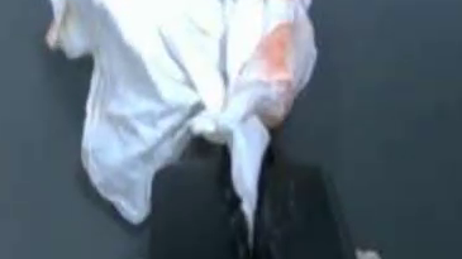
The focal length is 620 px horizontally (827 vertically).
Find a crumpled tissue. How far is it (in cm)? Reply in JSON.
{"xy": [185, 23], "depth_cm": 12.8}
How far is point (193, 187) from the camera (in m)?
0.111
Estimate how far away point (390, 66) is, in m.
0.141
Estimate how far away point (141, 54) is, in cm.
12.5
